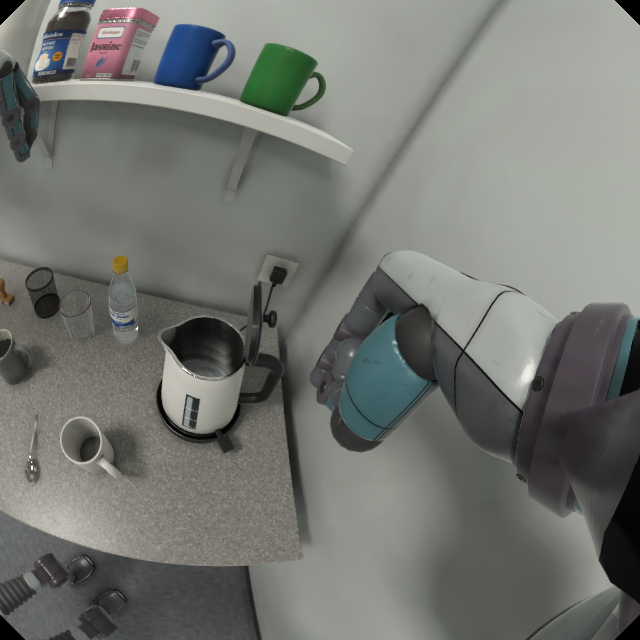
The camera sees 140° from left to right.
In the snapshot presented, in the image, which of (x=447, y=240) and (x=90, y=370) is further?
(x=90, y=370)

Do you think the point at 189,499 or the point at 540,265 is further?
the point at 189,499

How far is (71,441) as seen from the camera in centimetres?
26.3

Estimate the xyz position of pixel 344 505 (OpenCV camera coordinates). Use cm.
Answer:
(4.5, 33.9, 39.5)

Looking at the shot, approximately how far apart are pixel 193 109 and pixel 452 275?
287mm

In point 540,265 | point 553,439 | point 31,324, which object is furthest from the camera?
point 31,324

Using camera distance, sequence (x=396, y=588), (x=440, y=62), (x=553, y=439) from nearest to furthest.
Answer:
(x=553, y=439)
(x=396, y=588)
(x=440, y=62)

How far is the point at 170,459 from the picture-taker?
1.269 feet

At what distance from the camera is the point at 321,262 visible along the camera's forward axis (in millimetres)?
653

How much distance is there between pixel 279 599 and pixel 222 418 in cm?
73.7

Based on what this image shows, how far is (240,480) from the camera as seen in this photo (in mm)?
425

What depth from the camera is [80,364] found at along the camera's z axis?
39.3 centimetres

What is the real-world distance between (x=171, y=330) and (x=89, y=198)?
424 millimetres

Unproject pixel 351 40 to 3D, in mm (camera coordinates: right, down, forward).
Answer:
(57, -505, 277)

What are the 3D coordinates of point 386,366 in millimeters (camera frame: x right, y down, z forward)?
(25, 18, 96)

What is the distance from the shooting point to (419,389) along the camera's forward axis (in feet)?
0.306

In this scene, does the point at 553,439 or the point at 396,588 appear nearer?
the point at 553,439

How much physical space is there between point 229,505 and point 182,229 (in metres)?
0.583

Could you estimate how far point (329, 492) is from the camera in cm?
44.6

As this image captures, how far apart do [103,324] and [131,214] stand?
0.882ft

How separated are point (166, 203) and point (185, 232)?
3.32 inches

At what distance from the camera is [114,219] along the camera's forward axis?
0.447 m

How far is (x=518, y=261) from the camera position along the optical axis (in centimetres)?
22.5
